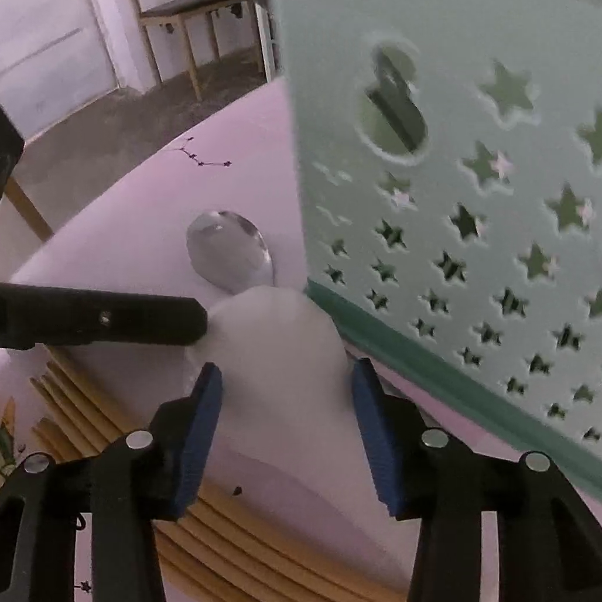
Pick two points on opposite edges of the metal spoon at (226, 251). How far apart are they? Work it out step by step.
True span ≈ 4.1 cm
Opposite edges: (191, 260), (264, 242)
Apparent span = √((264 − 191)² + (260 − 242)²) = 75 px
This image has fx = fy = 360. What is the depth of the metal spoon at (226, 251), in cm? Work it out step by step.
Depth = focal length × true span / apparent span = 360 × 4.1 / 75 = 19.7 cm
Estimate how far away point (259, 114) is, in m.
0.278
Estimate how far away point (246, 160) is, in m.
0.238
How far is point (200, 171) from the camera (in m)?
0.238
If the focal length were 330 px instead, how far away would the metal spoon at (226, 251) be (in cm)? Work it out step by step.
Depth = focal length × true span / apparent span = 330 × 4.1 / 75 = 18.0 cm
